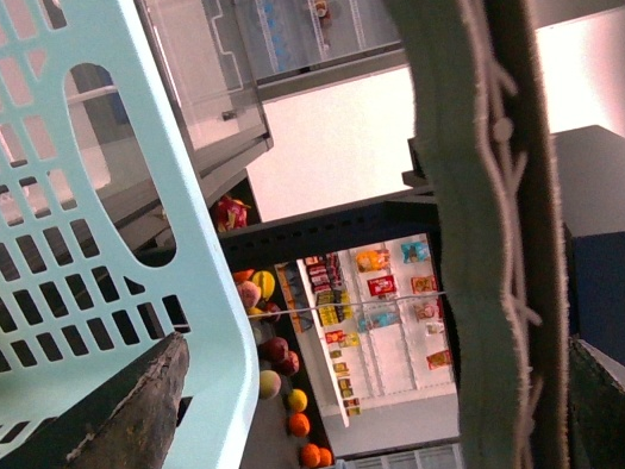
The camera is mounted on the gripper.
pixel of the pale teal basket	72,200
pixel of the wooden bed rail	not in the image
